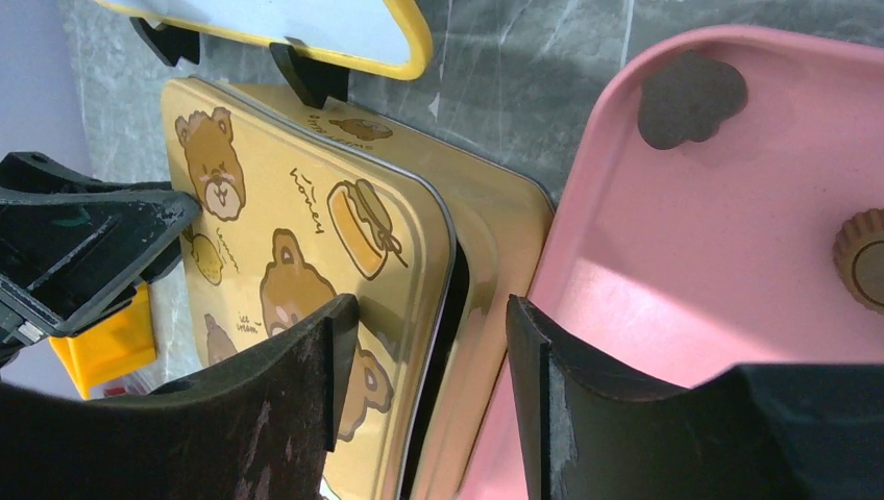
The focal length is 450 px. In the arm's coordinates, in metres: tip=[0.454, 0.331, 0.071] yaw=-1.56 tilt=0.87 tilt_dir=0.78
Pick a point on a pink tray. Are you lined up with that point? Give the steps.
Pink tray: pixel (686, 278)
Going straight down, the gripper lands at: (432, 304)
Offset right in the picture ~ 0.063 m
Offset up in the picture ~ 0.008 m
Picture right, in the arm's axes = (cos(yaw), sin(yaw)) = (cos(-1.56), sin(-1.56)) = (0.011, -1.000)
Picture up, in the arm's axes = (-sin(yaw), cos(yaw)) = (1.000, 0.011)
Move = offset right * picture right + offset up * picture up = 0.063 * (0.011, -1.000) + 0.008 * (1.000, 0.011) = (0.009, -0.063) m
Goal = tip + move = (0.454, 0.331) + (0.009, -0.063) = (0.463, 0.268) m
Distance to move = sqrt(0.009**2 + (-0.063)**2) = 0.064 m
Lined up (within 0.02 m)? 0.064 >= 0.02, so no
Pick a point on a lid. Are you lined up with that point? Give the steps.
Lid: pixel (320, 226)
Going straight down, the gripper lands at: (432, 304)
Offset right in the picture ~ -0.040 m
Offset up in the picture ~ 0.022 m
Picture right, in the arm's axes = (cos(yaw), sin(yaw)) = (cos(-1.56), sin(-1.56)) = (0.011, -1.000)
Picture up, in the arm's axes = (-sin(yaw), cos(yaw)) = (1.000, 0.011)
Move = offset right * picture right + offset up * picture up = -0.040 * (0.011, -1.000) + 0.022 * (1.000, 0.011) = (0.022, 0.040) m
Goal = tip + move = (0.454, 0.331) + (0.022, 0.040) = (0.476, 0.371) m
Distance to move = sqrt(0.022**2 + 0.040**2) = 0.046 m
Lined up (within 0.02 m)? 0.046 >= 0.02, so no
